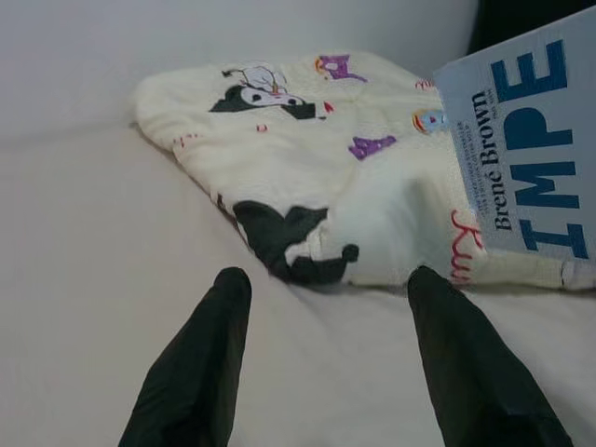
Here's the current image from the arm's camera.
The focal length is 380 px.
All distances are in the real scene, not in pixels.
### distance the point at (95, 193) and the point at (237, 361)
21.3 inches

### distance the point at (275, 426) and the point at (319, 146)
15.2 inches

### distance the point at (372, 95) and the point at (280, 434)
26.1 inches

